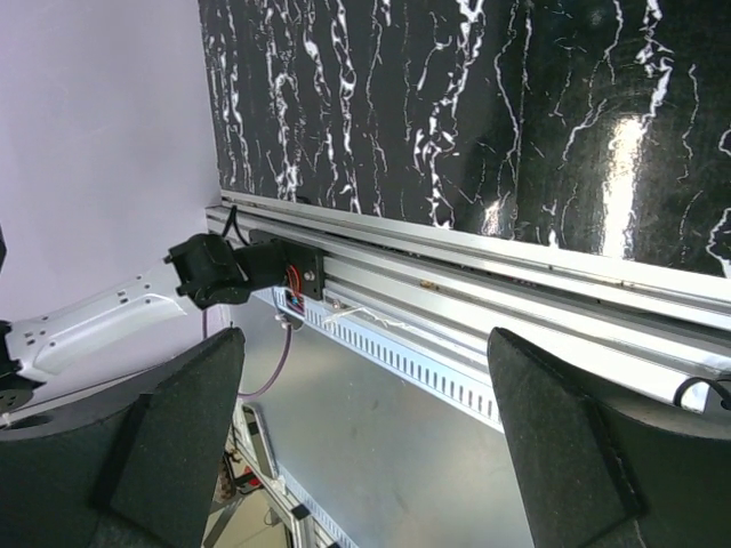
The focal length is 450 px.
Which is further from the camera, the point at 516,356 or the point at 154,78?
the point at 154,78

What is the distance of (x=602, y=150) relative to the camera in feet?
0.912

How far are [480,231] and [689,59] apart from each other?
0.563 feet

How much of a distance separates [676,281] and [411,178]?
228 millimetres

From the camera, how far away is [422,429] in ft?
1.574

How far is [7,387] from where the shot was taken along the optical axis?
0.473 metres

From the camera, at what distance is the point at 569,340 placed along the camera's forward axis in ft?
1.062

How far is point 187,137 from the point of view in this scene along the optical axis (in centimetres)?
79.9

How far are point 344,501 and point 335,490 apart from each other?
0.025m

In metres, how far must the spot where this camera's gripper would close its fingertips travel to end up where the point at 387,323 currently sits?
0.334

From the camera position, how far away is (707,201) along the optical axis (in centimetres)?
24.2

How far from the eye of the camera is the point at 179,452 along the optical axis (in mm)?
98

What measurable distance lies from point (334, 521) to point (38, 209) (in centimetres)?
67.7

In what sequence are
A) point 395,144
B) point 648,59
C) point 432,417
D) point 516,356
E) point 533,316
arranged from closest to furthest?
point 516,356 < point 648,59 < point 533,316 < point 395,144 < point 432,417

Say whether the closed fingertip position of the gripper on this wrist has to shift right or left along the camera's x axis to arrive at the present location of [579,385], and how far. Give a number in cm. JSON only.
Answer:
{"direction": "right", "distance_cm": 4.5}

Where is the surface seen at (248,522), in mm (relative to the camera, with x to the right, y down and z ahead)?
(-767, 1535, 2797)

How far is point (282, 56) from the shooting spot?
1.756 feet

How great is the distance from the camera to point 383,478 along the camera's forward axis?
56.6 cm

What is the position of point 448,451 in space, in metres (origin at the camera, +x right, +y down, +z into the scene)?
(0.079, 0.175, 0.453)

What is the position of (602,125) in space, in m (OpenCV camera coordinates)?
(0.144, -0.095, 0.275)

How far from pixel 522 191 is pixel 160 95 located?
682 mm

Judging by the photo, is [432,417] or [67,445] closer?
[67,445]

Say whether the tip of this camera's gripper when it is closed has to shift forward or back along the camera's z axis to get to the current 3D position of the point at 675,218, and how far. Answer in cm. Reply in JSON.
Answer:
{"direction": "forward", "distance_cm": 10.6}

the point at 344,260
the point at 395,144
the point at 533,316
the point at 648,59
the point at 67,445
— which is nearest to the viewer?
the point at 67,445

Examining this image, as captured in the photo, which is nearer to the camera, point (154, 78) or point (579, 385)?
point (579, 385)

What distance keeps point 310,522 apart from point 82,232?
0.629m

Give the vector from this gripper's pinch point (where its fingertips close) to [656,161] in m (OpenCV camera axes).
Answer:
(0.168, -0.087, 0.107)
